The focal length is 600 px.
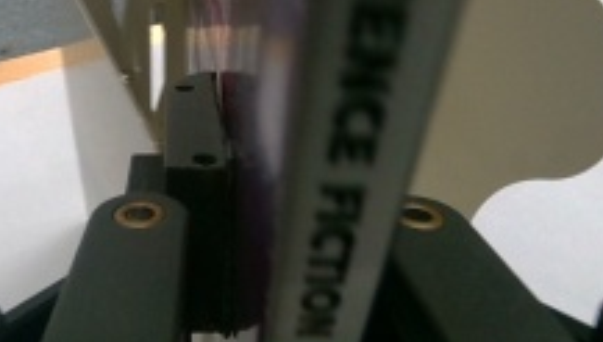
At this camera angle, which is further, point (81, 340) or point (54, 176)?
point (54, 176)

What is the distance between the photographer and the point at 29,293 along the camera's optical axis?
289 millimetres

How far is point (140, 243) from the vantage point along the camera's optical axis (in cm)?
7.0

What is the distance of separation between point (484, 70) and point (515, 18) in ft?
0.086

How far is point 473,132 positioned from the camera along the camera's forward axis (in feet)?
0.880

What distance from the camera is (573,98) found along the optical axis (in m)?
0.225

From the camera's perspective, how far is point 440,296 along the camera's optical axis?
68 mm

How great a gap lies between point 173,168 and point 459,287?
4.2 cm

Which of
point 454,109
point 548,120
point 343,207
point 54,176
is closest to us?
point 343,207

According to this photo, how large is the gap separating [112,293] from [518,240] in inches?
12.77

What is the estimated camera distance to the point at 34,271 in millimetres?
297

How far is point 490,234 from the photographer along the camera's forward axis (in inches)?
13.96

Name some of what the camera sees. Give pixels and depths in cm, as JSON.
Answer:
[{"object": "magazine", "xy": [340, 107], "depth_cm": 4.6}, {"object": "rack", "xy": [532, 65], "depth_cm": 23.5}]

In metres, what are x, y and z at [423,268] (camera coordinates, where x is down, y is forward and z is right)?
(0.011, 0.072, 0.013)

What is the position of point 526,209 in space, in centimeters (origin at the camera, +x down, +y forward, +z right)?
(2.1, 37.1, 12.6)

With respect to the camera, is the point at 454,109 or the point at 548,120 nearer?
the point at 548,120

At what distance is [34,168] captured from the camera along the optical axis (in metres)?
0.338

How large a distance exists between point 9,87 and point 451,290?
37.8 cm
